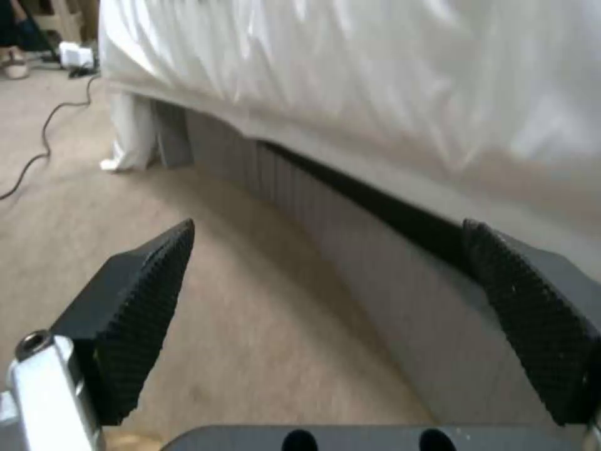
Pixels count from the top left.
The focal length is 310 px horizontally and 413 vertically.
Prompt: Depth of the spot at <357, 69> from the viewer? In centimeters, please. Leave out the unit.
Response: 34.3

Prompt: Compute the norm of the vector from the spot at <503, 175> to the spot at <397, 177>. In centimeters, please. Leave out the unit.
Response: 10.8

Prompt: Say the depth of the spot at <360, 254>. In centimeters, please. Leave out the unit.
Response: 56.5

